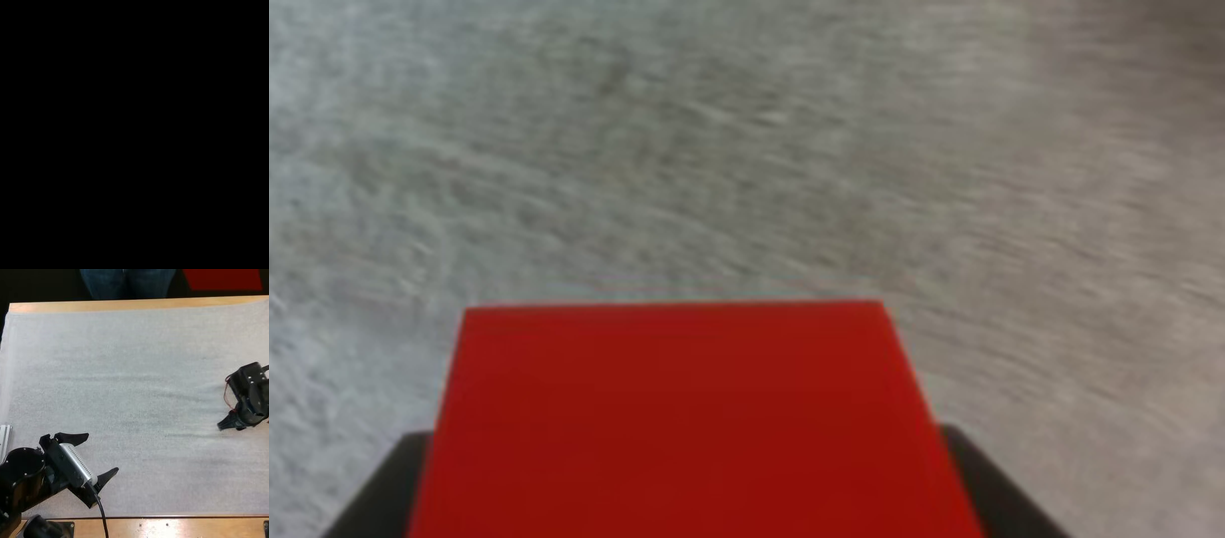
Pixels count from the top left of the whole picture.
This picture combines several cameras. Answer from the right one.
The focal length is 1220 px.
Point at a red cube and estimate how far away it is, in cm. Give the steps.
Pixel: (686, 438)
Endpoints: (428, 448), (947, 448)
Size in pixels = 947 - 428 = 519 px
Actual size ~ 3.8 cm
Distance from the camera = focal length * actual size / size in pixels = 1220 * 3.8 / 519 = 8.9 cm
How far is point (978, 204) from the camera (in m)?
0.213
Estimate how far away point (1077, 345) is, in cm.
22.5
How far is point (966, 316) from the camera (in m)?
0.220
